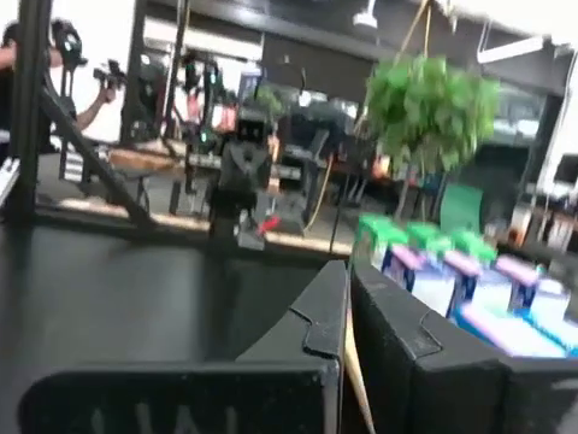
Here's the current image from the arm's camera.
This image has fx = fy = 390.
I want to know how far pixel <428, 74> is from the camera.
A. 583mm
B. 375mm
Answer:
A
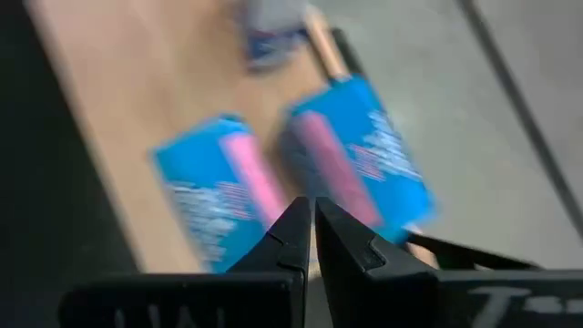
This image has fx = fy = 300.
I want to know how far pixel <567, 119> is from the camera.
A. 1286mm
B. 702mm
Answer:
A
